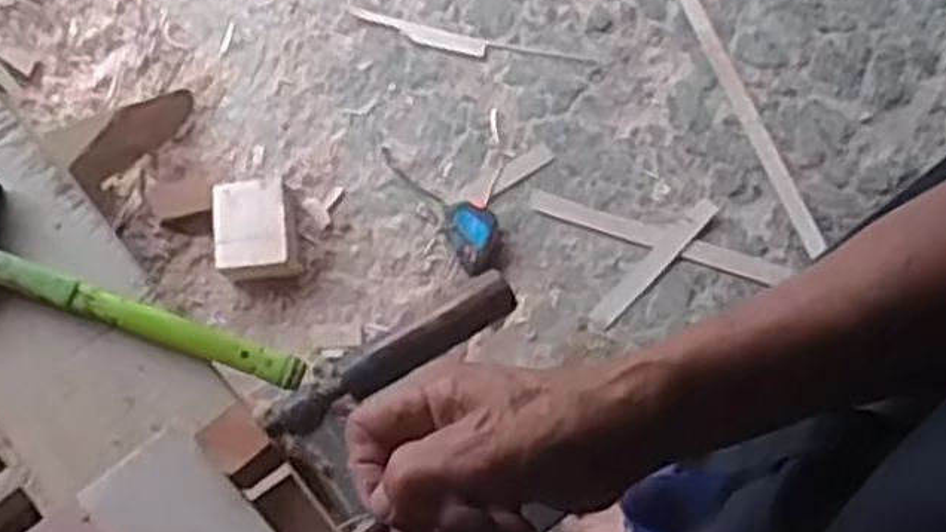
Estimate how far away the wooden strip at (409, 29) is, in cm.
149.4
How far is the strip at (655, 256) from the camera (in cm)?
143.8
